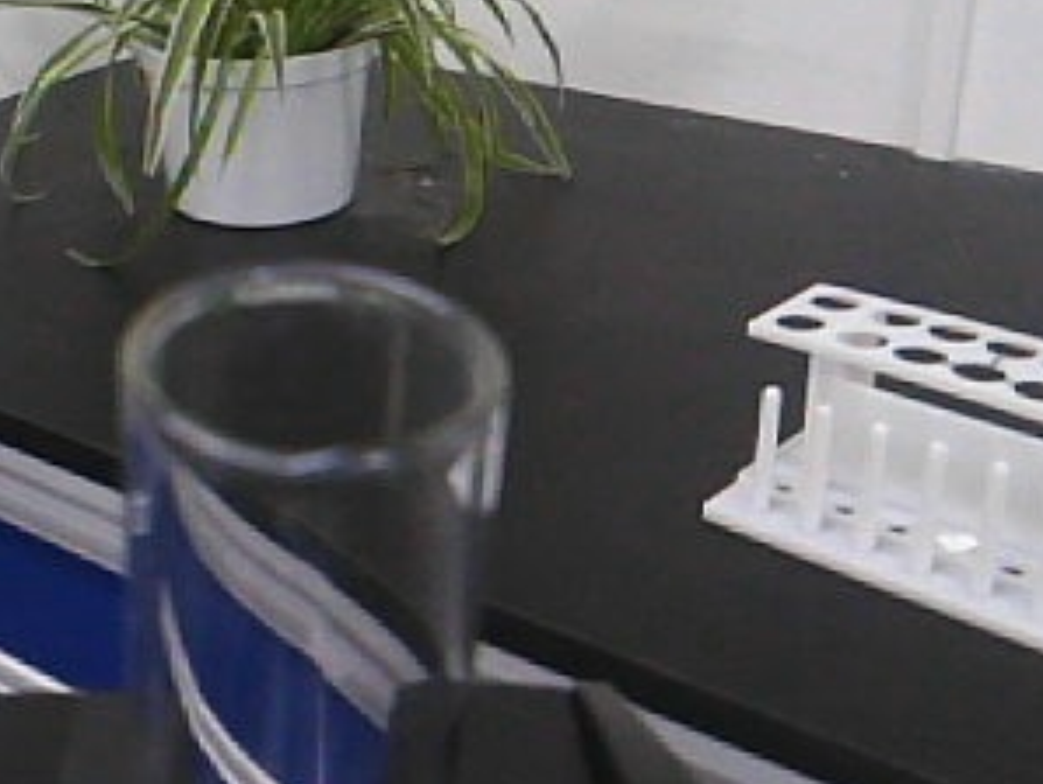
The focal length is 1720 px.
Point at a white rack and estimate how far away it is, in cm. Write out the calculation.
Location: (971, 467)
Edges: (951, 612), (1035, 338)
Span in the image = √((1035 − 951)² + (612 − 338)²) = 287 px
Actual span ≈ 13.4 cm
Depth = focal length × actual span / span in the image = 1720 × 13.4 / 287 = 80.3 cm
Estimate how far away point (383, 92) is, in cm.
151.1
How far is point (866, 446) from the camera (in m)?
0.82
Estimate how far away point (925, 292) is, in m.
1.09
